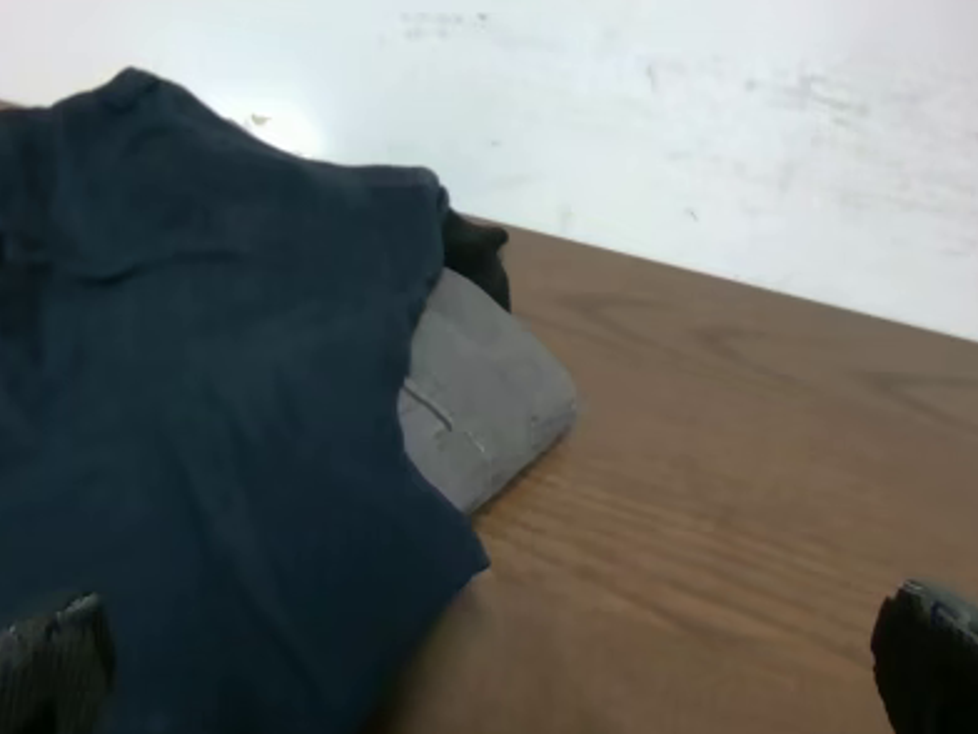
The along-axis distance from the fingertips to the navy cloth @ <56, 318> works out to 22.8 cm.
The side offset from the fingertips to the navy cloth @ <56, 318> works out to 18.0 cm to the left.
